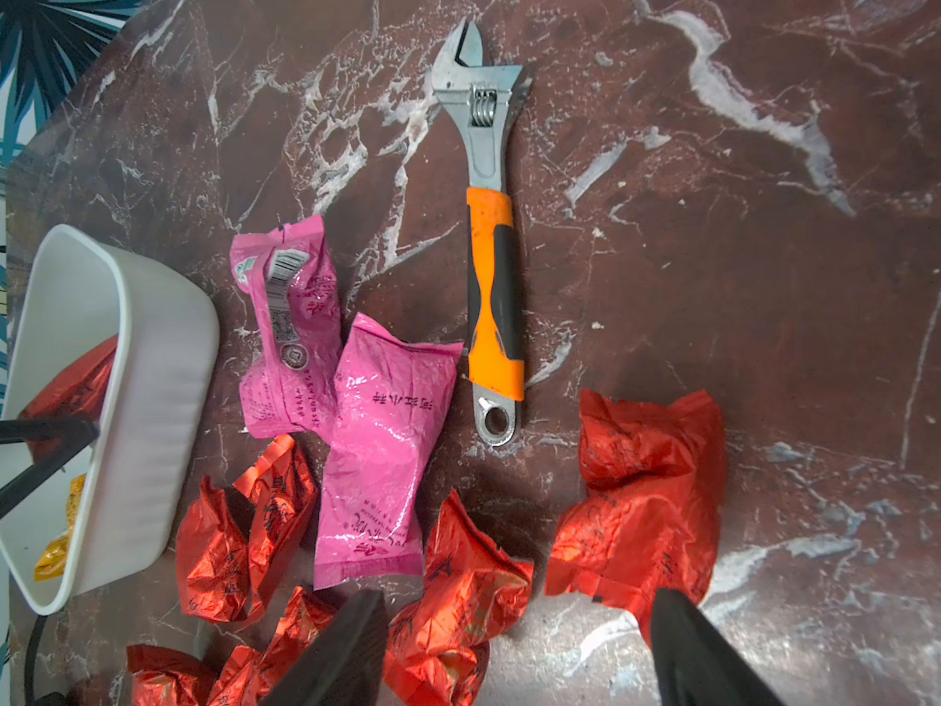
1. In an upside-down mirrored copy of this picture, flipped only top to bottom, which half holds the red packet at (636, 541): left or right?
right
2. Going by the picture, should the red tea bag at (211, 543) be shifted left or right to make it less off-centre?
right
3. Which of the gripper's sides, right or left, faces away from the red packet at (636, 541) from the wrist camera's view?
left
